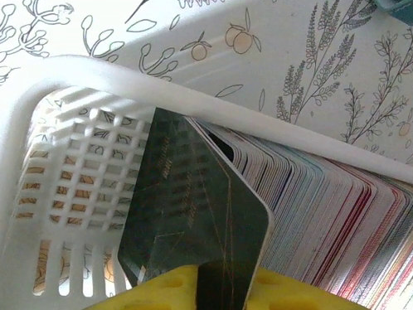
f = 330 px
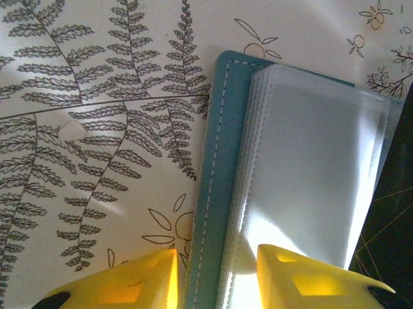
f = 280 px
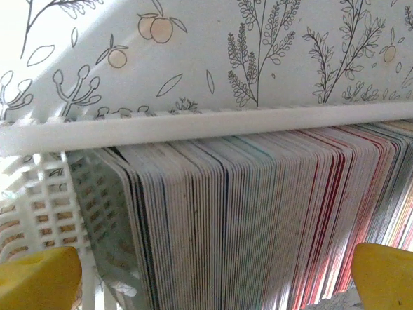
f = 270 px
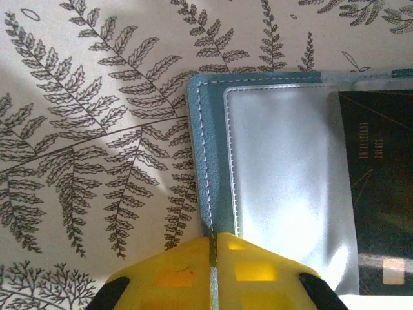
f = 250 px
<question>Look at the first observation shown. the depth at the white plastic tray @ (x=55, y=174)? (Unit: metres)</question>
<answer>0.136</answer>
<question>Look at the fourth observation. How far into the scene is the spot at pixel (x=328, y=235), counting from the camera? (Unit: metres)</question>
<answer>0.106</answer>
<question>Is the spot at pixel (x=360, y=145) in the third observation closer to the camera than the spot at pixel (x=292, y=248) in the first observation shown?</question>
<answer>yes</answer>
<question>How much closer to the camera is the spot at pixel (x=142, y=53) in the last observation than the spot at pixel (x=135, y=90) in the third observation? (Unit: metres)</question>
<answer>0.025</answer>
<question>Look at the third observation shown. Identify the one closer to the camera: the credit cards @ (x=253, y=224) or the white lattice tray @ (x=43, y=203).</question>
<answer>credit cards</answer>
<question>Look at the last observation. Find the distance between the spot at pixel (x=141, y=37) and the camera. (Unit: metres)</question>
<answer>0.087</answer>
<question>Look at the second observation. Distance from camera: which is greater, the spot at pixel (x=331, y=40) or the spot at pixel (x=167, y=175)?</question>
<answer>spot at pixel (x=331, y=40)</answer>
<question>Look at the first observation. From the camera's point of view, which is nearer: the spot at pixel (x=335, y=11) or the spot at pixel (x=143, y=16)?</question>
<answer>spot at pixel (x=143, y=16)</answer>
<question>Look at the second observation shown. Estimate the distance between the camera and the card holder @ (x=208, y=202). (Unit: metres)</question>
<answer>0.094</answer>
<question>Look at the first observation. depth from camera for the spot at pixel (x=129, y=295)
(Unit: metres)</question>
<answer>0.072</answer>
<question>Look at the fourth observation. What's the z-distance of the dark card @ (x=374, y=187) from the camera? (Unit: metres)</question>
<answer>0.108</answer>
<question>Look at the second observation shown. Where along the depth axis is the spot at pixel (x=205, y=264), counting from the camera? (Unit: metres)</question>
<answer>0.096</answer>
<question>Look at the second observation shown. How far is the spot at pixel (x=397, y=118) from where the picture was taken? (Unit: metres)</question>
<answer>0.111</answer>
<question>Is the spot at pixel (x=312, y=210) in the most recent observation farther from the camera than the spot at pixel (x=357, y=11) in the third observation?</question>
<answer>no</answer>
